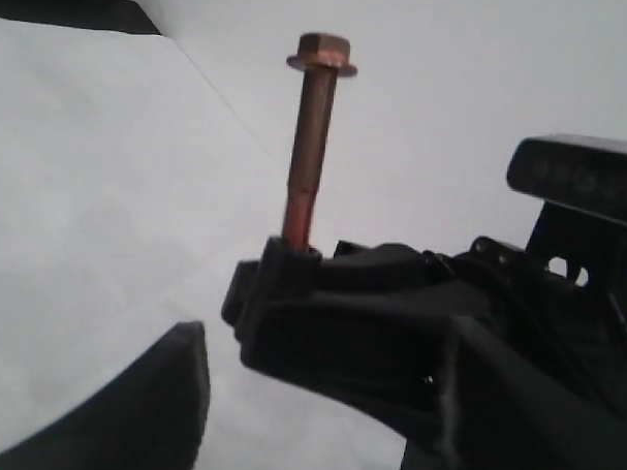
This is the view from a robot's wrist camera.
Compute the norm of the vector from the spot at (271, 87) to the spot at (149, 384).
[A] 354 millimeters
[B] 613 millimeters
B
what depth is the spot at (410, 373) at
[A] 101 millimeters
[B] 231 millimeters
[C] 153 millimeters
C
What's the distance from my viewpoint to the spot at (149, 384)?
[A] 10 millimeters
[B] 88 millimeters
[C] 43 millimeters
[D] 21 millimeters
B
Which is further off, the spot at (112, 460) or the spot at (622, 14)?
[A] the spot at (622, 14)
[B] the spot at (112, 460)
A
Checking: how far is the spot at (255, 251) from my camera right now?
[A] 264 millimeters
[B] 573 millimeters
B
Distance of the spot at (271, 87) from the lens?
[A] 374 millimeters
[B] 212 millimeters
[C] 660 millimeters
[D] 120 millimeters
C
